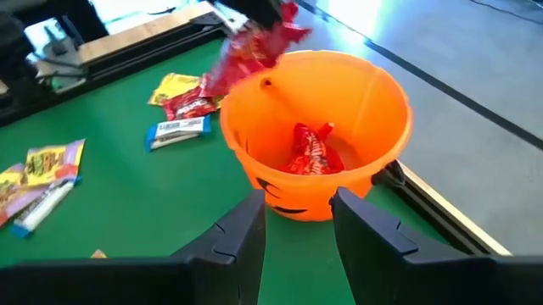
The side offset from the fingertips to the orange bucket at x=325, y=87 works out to 50mm to the right.
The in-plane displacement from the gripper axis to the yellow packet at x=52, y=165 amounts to 342mm to the left and 103mm down.
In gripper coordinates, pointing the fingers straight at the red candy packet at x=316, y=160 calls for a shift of 40mm to the right and 78mm down.
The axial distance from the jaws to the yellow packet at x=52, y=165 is 272mm.
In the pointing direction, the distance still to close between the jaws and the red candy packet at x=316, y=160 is 231mm.
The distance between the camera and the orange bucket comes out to 340mm.
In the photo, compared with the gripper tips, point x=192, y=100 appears higher.
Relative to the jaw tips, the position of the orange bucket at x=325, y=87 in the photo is higher.
